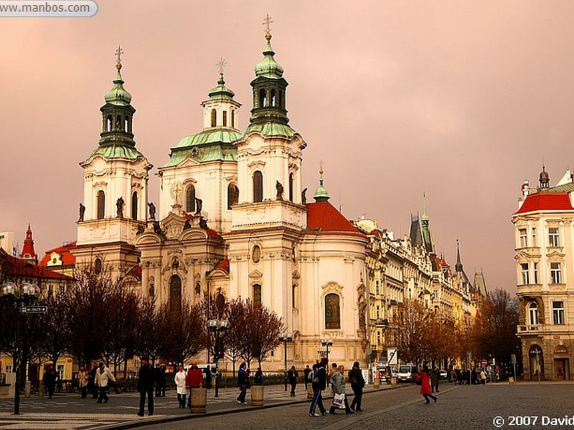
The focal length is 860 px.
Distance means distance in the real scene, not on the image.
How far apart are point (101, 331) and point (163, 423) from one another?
31285 millimetres

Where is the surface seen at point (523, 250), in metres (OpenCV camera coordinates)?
(21.08, 3.15, 76.18)

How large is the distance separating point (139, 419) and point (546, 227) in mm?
56173

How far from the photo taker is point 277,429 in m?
24.1

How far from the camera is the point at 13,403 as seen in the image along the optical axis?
130 feet

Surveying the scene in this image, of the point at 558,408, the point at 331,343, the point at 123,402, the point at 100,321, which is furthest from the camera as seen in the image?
the point at 331,343

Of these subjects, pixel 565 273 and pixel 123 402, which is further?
pixel 565 273

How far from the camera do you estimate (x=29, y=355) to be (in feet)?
190

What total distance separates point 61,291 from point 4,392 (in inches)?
1423

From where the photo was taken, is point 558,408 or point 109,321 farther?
point 109,321

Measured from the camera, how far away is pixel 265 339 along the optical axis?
244 feet

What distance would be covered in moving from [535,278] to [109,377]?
46.9 meters

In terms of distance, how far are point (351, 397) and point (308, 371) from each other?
303 inches

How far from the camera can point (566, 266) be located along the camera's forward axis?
75.2 meters

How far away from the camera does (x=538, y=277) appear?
75.8m

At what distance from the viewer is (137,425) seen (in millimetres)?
26045

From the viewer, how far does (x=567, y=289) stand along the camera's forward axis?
7492 cm

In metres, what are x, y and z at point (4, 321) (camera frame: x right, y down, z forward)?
(-16.49, 6.23, 50.59)

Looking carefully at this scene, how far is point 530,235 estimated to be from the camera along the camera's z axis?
76161 millimetres

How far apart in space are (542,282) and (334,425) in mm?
54434

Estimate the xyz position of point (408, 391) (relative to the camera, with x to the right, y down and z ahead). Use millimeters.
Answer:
(8280, 11978, 58325)

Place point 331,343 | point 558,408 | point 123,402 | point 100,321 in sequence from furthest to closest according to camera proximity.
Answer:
point 331,343
point 100,321
point 123,402
point 558,408

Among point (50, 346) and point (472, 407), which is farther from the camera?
point (50, 346)
